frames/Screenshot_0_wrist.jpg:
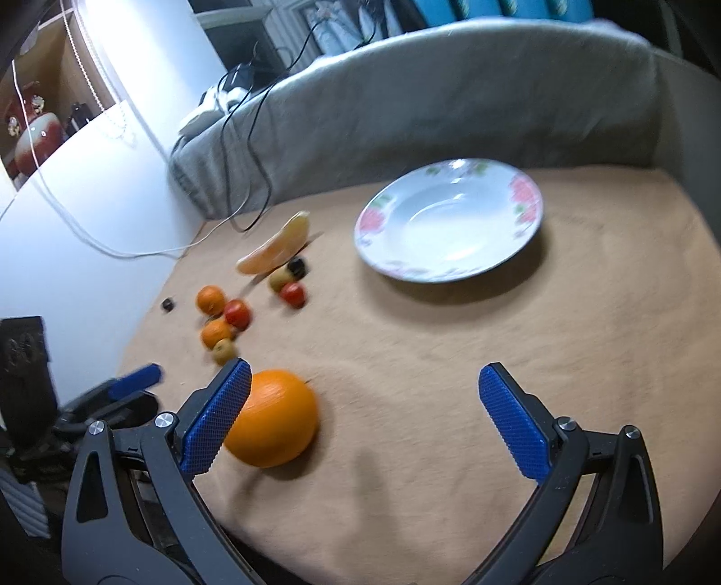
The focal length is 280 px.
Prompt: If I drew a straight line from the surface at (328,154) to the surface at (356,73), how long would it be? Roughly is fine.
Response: That's roughly 130 millimeters.

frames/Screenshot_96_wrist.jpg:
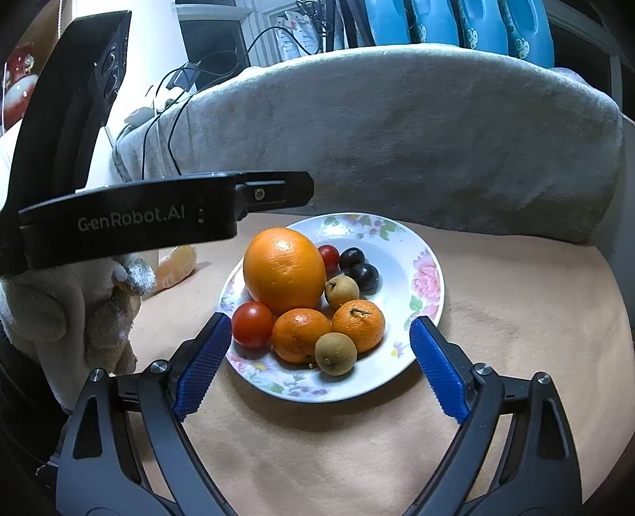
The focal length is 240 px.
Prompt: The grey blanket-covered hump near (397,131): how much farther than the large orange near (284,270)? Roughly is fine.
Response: Estimated 31 millimeters.

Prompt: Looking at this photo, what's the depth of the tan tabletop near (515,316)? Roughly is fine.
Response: Close to 144 millimeters.

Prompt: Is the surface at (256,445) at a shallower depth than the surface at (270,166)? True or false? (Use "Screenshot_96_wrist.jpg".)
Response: true

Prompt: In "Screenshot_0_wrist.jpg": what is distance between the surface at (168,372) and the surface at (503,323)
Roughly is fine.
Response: About 374 millimeters.

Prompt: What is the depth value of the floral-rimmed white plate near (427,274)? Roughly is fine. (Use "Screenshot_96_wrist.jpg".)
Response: I'd estimate 168 millimeters.

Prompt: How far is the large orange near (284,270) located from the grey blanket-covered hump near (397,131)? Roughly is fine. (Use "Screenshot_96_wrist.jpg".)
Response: About 157 millimeters apart.

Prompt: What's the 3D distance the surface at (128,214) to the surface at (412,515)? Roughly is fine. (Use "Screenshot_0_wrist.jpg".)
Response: Just about 611 millimeters.

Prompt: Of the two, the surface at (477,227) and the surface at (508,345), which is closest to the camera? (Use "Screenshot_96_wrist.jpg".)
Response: The nearer one is the surface at (508,345).

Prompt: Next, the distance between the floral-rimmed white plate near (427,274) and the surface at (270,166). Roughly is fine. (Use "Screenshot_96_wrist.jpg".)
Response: ~211 millimeters

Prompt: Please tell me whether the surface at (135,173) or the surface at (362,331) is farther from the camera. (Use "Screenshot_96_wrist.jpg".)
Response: My answer is the surface at (135,173).

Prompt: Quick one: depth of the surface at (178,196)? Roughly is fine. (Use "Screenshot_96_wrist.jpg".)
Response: Somewhere near 61 millimeters.

